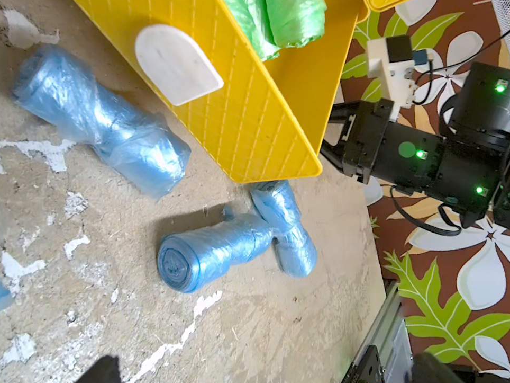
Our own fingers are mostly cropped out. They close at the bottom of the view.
The gap from the gripper tips to the pale blue roll at (275, 204) is around 25 centimetres.
